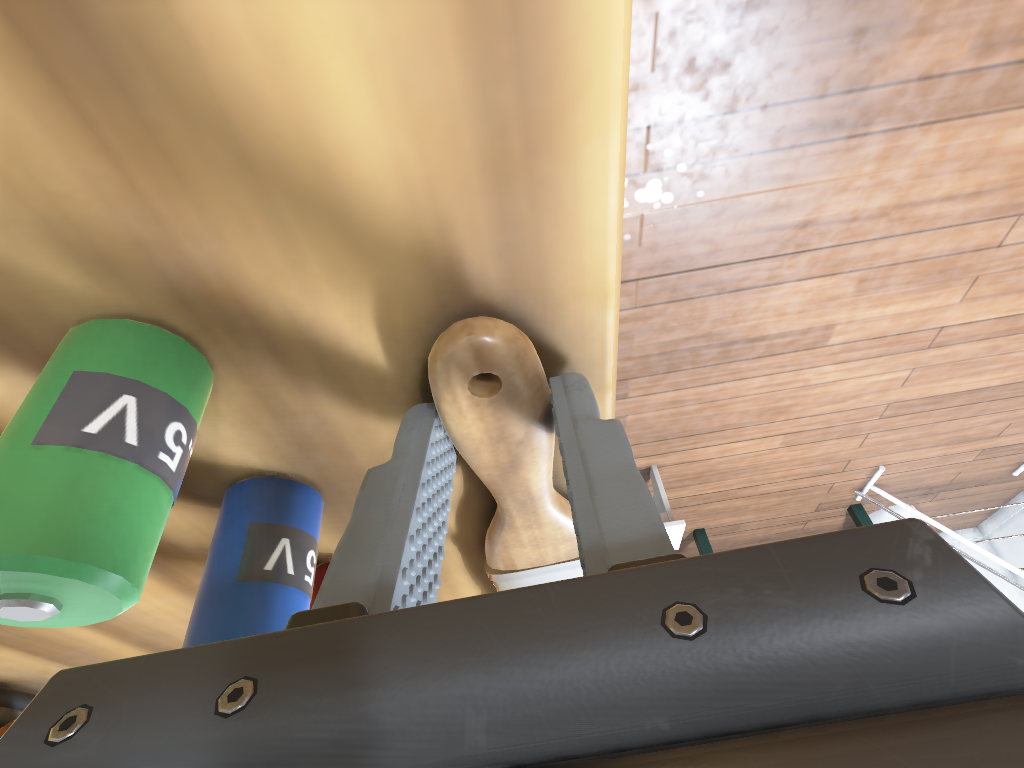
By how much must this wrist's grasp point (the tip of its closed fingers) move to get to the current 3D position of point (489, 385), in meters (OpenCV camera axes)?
(-0.003, -0.010, -0.019)

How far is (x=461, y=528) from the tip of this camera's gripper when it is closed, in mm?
83

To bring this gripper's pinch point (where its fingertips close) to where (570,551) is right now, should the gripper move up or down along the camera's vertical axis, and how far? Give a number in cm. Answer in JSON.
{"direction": "down", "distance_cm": 5.7}

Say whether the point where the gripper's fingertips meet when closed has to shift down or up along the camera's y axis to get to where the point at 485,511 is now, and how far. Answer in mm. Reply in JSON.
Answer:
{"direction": "down", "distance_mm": 41}

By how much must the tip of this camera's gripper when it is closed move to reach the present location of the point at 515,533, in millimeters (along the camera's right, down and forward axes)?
(4, 45, 40)

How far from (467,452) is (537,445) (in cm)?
2.0

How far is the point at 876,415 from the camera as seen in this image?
71.45 inches

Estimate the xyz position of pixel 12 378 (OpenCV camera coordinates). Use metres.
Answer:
(-0.123, -0.001, 0.129)

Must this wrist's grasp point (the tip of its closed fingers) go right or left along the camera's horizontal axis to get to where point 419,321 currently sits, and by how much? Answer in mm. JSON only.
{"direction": "left", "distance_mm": 20}

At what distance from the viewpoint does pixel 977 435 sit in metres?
2.004

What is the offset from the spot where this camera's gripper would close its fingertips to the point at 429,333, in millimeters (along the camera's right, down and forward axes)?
(-18, -23, -20)

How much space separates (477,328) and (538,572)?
135 millimetres

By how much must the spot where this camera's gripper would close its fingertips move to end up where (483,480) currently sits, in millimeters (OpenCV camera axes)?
(-6, 20, 12)

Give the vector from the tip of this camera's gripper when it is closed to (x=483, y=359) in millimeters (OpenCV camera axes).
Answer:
(-3, -16, -30)

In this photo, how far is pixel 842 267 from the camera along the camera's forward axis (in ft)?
4.206

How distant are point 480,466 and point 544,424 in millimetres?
25

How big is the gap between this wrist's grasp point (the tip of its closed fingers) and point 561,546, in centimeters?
7.9

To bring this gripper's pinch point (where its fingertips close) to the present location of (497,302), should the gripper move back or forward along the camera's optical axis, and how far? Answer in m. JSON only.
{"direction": "back", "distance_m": 0.025}

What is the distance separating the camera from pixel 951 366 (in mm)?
1644

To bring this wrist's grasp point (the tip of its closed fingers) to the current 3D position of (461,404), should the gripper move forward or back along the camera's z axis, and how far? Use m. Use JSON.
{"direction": "back", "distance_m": 0.020}
